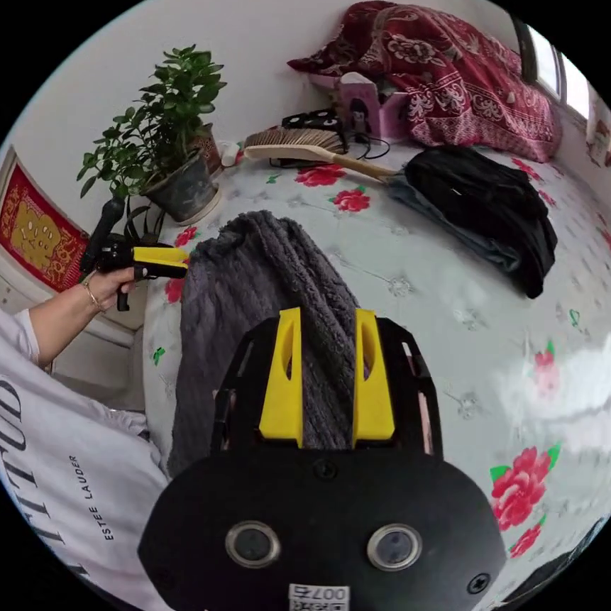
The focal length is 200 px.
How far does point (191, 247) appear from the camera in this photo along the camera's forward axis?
1.595 feet

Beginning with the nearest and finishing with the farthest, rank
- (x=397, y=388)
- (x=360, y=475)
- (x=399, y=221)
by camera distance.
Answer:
(x=360, y=475) → (x=397, y=388) → (x=399, y=221)

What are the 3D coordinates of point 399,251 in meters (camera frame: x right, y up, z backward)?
(0.162, 0.096, -0.319)

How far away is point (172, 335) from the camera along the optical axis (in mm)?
350

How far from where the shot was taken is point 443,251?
0.975ft

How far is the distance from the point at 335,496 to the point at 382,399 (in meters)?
0.039

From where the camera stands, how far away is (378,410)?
61mm

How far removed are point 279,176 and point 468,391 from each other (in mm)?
673

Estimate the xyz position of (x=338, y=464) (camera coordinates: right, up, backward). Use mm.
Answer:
(8, -43, -43)

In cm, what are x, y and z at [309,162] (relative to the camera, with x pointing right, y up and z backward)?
(0.4, 42.0, -50.6)

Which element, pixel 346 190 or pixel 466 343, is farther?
pixel 346 190

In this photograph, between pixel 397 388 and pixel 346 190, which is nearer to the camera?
pixel 397 388

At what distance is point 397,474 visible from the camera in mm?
38

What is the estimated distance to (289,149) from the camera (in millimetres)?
476

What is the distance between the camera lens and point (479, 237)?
10.31 inches

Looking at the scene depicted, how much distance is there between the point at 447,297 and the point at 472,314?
50 millimetres

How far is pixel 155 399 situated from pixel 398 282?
48.3 centimetres

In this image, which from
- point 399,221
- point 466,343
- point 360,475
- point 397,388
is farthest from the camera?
point 399,221

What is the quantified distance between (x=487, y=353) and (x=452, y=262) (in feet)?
0.534

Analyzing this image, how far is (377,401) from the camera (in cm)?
6.4

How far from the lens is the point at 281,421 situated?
0.202 ft

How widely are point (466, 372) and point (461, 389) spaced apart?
0.025 metres

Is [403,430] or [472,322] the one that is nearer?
[403,430]
